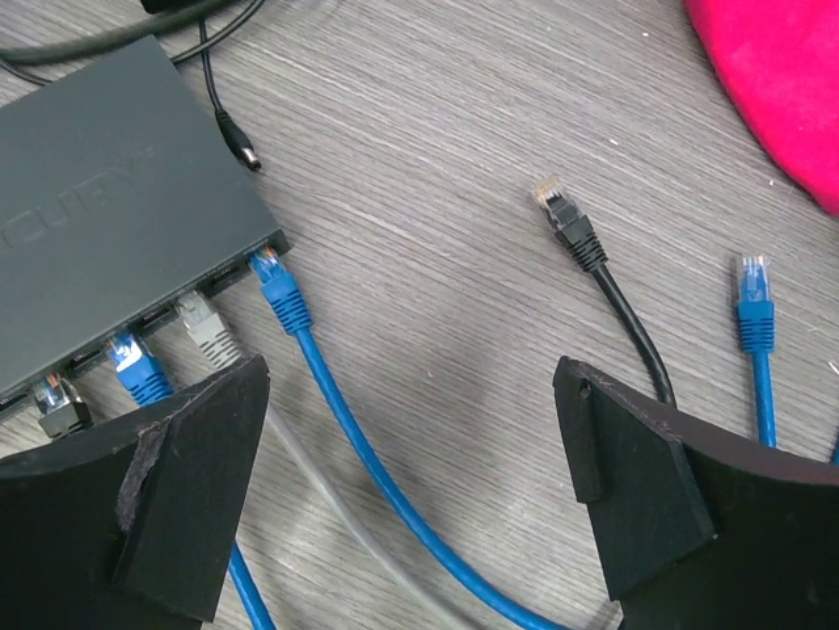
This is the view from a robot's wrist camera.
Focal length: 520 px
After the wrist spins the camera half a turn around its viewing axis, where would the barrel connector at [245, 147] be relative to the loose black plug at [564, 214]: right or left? right
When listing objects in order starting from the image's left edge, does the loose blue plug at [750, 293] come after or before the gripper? after
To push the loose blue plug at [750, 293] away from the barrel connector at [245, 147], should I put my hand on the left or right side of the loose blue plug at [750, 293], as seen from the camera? left
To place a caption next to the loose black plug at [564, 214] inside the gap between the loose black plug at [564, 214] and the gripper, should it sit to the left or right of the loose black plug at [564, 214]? left
